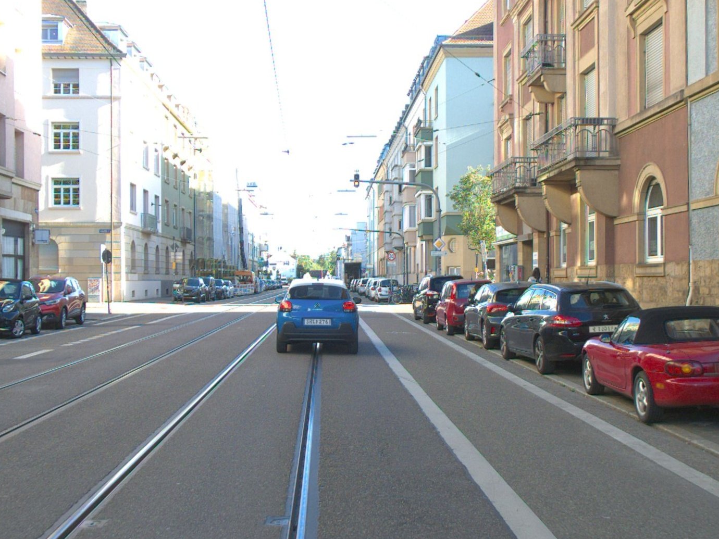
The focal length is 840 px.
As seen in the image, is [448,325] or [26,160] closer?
[448,325]

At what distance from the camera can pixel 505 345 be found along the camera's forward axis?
56.8 ft

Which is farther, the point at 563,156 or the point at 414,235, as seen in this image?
the point at 414,235

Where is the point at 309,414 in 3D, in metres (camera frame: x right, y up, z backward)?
(-0.56, -1.56, -9.47)

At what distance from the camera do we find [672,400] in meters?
9.19

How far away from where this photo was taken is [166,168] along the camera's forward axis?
67.1 meters

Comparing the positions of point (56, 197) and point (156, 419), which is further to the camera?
point (56, 197)

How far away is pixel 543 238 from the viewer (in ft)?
95.1

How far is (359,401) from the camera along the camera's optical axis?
10.4 metres

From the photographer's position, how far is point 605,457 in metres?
7.64

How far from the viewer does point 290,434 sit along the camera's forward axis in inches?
325

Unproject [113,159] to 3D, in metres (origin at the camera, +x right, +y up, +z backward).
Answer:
(-15.12, 6.44, -51.50)

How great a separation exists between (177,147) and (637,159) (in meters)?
55.8

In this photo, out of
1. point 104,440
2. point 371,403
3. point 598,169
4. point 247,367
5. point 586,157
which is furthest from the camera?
point 586,157

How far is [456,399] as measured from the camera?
1111 centimetres

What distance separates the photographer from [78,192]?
51.7 metres

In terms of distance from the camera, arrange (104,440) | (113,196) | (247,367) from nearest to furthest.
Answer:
(104,440) → (247,367) → (113,196)

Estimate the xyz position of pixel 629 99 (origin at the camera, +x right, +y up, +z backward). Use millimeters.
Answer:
(6697, 4021, -21018)

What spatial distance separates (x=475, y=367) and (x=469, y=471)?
841cm

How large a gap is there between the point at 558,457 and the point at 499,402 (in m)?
3.32

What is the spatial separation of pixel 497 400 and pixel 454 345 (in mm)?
9064

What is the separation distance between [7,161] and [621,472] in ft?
94.6

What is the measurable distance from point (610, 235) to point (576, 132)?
2731mm
